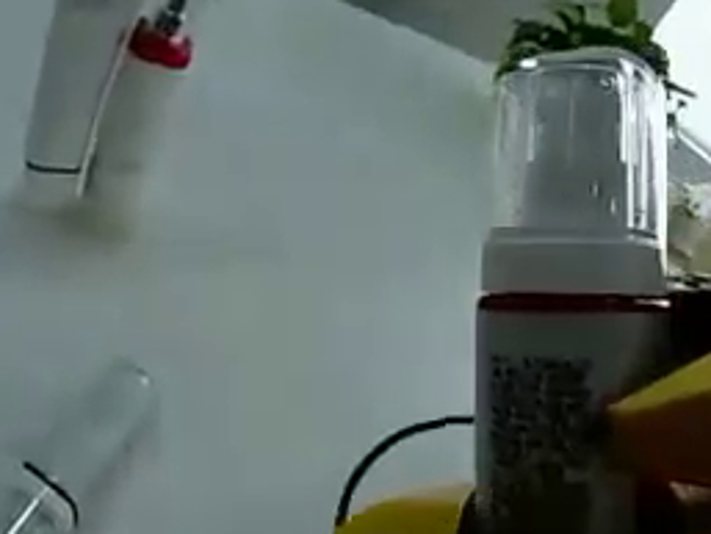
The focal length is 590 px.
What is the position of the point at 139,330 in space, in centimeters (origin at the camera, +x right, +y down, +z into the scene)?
(-12.8, 3.7, 32.3)

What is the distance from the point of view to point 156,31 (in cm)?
30.3

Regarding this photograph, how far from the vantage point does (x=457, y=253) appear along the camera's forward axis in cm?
59.0

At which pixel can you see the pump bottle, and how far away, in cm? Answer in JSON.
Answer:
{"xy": [565, 460], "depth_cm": 8.1}

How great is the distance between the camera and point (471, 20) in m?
2.76

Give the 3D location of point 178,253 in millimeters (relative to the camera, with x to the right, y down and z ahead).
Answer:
(-123, -7, 388)

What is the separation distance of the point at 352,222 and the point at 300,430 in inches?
9.89

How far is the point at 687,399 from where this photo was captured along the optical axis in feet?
0.21

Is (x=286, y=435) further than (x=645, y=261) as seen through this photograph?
Yes

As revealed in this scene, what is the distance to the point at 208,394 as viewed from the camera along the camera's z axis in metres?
0.31

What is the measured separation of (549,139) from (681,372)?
0.04m

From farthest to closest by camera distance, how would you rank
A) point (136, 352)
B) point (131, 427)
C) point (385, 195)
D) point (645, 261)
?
point (385, 195) → point (136, 352) → point (131, 427) → point (645, 261)

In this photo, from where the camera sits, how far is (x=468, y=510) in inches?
3.89

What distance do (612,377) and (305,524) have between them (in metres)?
0.24

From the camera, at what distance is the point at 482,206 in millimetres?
724

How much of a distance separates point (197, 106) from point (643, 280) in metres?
0.54

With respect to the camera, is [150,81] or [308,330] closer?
[150,81]

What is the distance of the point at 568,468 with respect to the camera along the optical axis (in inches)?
3.18
